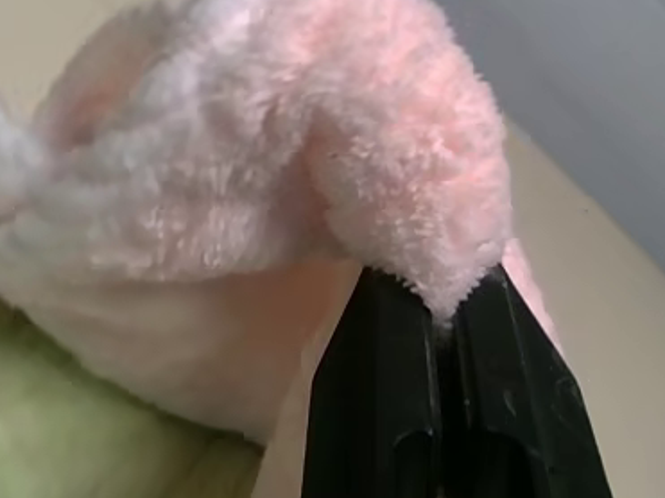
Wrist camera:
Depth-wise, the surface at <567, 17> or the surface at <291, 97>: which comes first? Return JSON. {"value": "surface at <291, 97>"}
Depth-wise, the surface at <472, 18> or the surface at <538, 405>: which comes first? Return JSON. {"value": "surface at <538, 405>"}
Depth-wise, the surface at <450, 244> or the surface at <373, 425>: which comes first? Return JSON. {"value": "surface at <373, 425>"}
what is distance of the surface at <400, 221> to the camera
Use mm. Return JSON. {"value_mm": 101}
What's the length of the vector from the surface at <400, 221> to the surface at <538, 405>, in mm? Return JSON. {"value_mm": 33}
